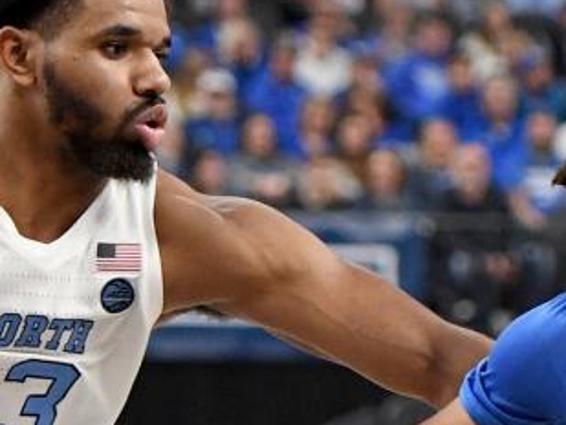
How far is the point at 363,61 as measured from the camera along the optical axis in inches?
660

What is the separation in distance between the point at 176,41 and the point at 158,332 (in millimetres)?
2722

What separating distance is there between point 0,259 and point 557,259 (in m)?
10.1

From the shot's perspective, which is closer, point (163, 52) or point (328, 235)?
point (163, 52)

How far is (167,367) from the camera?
49.2 ft

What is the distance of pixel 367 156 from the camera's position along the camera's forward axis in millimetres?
15770

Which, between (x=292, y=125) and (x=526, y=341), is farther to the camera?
(x=292, y=125)

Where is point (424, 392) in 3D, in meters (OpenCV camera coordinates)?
(0.30, 0.38, 5.41)

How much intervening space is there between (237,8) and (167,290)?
473 inches

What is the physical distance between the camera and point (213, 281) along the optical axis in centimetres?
532

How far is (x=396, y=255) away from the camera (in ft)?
48.4

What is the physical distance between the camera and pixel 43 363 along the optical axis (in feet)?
16.5

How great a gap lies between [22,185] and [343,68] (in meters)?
11.9

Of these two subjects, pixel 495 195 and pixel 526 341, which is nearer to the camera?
pixel 526 341

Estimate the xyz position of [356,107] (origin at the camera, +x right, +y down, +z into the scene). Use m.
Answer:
(0.47, -0.67, 16.31)

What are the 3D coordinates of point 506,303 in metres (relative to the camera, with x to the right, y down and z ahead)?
(1.30, 0.53, 14.83)

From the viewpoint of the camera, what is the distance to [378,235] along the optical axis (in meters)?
14.7

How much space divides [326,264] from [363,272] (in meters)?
0.10

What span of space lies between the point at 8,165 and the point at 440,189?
34.3 feet

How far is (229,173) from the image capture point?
50.1 ft

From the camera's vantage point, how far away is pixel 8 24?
5.23 metres
